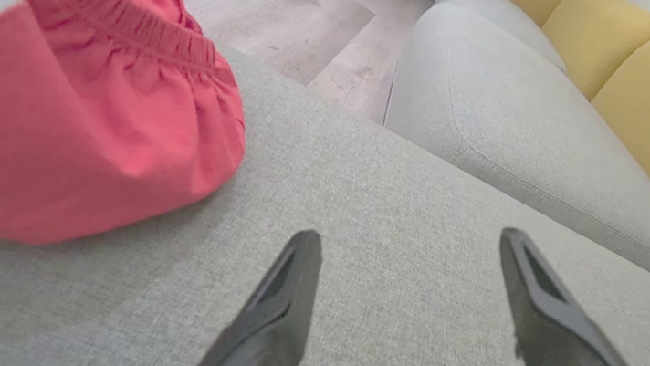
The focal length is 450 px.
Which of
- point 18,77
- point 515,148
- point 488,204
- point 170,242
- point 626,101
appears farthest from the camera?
point 626,101

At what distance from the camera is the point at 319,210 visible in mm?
273

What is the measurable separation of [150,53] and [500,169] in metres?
0.501

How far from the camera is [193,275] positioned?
20.6 cm

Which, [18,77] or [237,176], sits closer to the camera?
[18,77]

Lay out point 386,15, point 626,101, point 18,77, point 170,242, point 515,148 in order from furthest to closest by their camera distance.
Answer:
point 386,15, point 626,101, point 515,148, point 170,242, point 18,77

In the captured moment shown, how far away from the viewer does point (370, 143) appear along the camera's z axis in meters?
0.382

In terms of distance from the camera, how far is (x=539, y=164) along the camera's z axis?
0.619 m

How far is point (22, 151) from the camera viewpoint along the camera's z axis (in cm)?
15.7

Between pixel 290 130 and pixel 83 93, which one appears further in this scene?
pixel 290 130

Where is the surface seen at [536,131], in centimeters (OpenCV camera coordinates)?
(34.0, -8.4, 68.1)

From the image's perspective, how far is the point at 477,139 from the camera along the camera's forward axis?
2.028 ft

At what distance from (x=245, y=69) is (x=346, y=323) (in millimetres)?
263

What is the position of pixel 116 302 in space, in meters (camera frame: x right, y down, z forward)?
(-0.079, 0.047, 0.185)

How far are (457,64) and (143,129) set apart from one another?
79.5 cm

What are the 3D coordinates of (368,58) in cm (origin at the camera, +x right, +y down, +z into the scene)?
(17.0, -47.6, 173.8)

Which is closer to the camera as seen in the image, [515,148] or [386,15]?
[515,148]

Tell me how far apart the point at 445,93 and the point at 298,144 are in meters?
0.497

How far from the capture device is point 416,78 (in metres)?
0.955

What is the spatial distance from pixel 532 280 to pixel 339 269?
0.163 meters

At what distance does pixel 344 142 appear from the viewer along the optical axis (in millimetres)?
357

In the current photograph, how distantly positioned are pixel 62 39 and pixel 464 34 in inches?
41.51

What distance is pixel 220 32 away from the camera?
133.4 cm
